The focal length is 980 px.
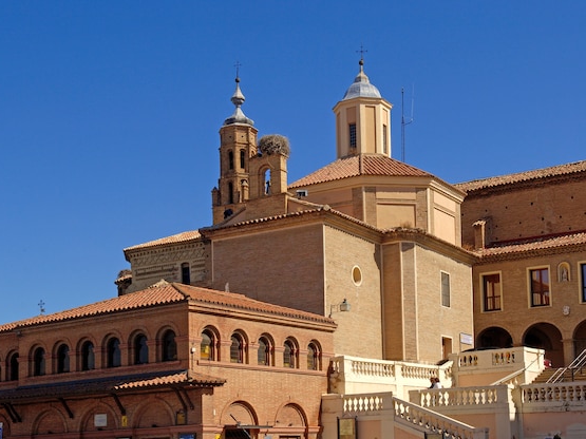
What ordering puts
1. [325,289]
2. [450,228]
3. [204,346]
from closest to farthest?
1. [204,346]
2. [325,289]
3. [450,228]

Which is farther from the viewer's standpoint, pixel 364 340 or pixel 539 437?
pixel 364 340

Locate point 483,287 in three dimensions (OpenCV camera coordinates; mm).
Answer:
(8153, 2922, 42186)

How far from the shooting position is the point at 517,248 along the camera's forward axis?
1647 inches

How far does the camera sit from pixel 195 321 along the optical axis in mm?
27163

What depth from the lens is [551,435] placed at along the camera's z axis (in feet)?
92.2

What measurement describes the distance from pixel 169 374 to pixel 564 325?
19.6m

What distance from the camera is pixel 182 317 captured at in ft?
89.0

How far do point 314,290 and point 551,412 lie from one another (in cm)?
872

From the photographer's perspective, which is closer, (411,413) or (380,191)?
(411,413)

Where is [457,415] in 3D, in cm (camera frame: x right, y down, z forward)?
(485, 577, 2896)

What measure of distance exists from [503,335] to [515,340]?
7.69 feet

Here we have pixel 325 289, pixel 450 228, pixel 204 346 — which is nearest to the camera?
pixel 204 346

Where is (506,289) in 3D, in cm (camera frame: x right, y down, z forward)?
(903, 297, 4165)

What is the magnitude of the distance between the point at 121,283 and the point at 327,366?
956 inches

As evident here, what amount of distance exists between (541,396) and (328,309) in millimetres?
7570

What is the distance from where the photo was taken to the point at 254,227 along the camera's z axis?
34481mm

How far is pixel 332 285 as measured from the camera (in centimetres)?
3293

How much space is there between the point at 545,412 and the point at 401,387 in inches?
226

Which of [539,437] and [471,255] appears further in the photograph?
[471,255]

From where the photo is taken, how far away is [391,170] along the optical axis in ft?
126

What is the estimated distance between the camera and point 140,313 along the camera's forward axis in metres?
28.3

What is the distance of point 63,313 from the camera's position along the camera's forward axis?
31.4m
